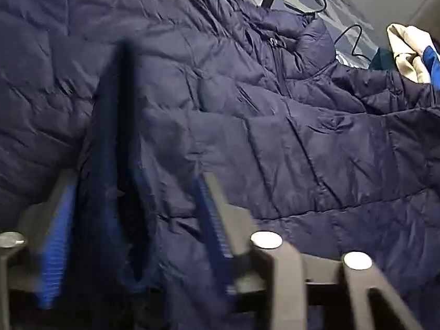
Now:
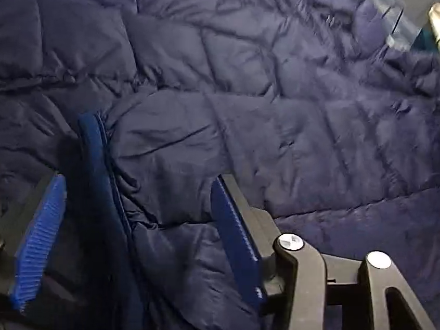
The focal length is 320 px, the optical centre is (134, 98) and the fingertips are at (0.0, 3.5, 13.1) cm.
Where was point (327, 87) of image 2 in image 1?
[256, 103]
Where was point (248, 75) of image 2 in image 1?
[166, 90]
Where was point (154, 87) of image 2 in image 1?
[67, 97]
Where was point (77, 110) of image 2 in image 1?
out of view
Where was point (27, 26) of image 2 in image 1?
out of view
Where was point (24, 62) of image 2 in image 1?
out of view
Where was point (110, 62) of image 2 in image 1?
[30, 76]
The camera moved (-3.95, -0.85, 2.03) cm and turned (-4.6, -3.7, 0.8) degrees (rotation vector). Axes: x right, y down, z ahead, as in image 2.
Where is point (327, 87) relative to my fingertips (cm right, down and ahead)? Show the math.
Same point in image 1: (256, 103)
Lens distortion: too large to triangulate
Estimated depth: about 22.1 cm
Right of the camera: about 15.3 cm
Down from the camera: about -0.8 cm
From the fingertips = (right, down, depth) - fingertips = (15.3, -0.8, 22.1) - (0.0, 3.5, 13.1) = (15.3, -4.3, 9.0) cm
Between the fingers? no
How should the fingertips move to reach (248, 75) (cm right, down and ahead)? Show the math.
Same point in image 1: (166, 90)
Lens distortion: too large to triangulate
Estimated depth: about 20.0 cm
Right of the camera: about 7.5 cm
Down from the camera: about -1.5 cm
From the fingertips = (right, down, depth) - fingertips = (7.5, -1.5, 20.0) - (0.0, 3.5, 13.1) = (7.5, -5.0, 6.9) cm
Between the fingers? no
